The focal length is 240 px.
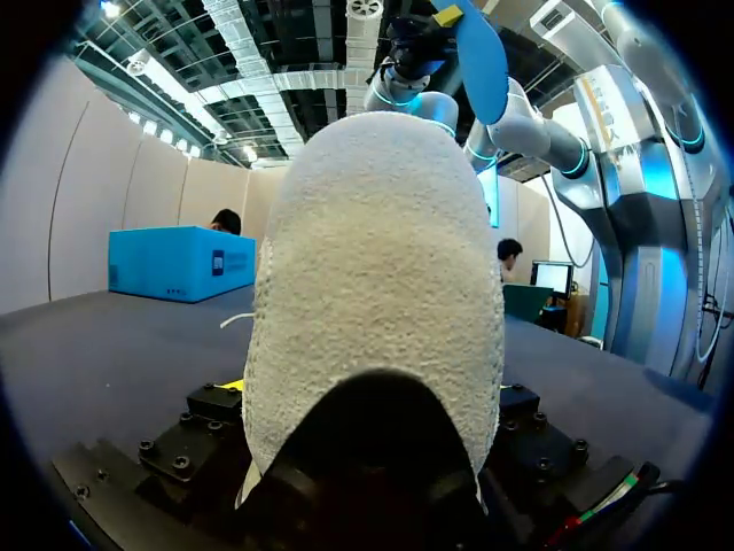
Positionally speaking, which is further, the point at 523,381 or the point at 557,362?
the point at 557,362

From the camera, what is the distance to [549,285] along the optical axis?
6.368 feet

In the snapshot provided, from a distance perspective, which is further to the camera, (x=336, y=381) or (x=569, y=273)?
(x=569, y=273)

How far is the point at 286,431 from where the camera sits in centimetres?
4.0

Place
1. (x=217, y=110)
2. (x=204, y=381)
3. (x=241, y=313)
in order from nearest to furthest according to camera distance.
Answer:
(x=204, y=381)
(x=241, y=313)
(x=217, y=110)

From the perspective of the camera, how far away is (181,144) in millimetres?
3638

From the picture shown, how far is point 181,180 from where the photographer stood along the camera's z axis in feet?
5.91

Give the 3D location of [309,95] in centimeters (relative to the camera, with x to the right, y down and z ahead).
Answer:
(-116.4, -386.5, 389.0)

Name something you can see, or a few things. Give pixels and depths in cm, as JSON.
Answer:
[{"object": "sneaker", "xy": [373, 287], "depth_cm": 4.5}]

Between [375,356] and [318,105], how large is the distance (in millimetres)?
5858

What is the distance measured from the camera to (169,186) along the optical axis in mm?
1622

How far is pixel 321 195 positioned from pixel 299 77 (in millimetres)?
4745

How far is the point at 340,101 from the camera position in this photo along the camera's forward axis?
4148 millimetres

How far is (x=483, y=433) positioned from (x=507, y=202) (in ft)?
8.73

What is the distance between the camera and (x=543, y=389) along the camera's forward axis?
0.498 feet

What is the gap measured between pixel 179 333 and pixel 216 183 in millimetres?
2617

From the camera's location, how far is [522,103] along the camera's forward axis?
321mm

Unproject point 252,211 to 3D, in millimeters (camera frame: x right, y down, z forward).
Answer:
(-1238, -765, 2409)
